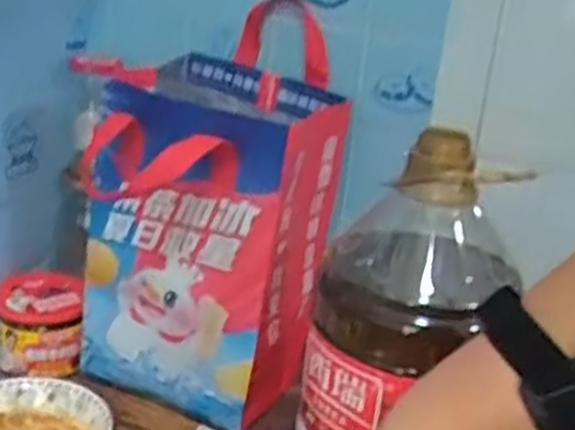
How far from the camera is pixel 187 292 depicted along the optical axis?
0.716 meters

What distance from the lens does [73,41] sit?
80.5 cm

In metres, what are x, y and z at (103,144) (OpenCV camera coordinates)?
(-0.151, -0.057, 0.692)

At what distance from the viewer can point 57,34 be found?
2.561ft

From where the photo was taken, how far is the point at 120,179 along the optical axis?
70.2cm

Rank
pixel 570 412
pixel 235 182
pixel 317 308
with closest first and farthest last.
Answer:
pixel 570 412 < pixel 317 308 < pixel 235 182

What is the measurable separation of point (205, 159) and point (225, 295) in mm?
125

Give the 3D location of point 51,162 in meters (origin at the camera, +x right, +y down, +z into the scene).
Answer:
(-0.226, -0.051, 0.811)

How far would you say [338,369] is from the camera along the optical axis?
0.561 meters

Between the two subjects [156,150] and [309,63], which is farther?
[309,63]

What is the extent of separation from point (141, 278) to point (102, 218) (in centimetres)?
6.2

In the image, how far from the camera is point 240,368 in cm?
71.8

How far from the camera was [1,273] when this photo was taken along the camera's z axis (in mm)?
795

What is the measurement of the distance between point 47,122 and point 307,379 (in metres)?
0.366

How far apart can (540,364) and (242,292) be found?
0.374 metres

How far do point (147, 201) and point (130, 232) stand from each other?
3.7cm

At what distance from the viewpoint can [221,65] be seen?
0.764m

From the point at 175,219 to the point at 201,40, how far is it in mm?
191

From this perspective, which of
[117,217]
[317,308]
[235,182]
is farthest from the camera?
[117,217]

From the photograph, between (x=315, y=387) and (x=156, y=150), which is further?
(x=156, y=150)

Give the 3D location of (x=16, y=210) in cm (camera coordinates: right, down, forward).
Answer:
(-25.8, -0.5, 80.3)

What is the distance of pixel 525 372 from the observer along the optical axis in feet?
1.141

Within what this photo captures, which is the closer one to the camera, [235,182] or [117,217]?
[235,182]
